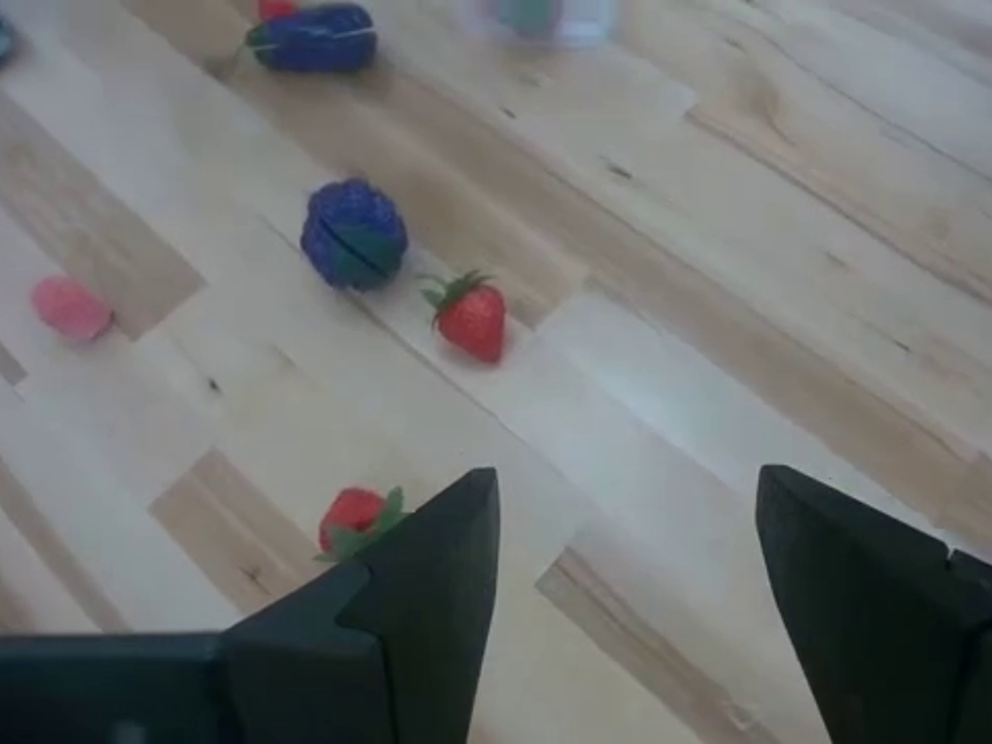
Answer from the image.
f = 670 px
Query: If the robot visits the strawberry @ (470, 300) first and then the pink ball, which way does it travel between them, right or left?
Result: left
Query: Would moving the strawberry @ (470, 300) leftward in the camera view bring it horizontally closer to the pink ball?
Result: yes
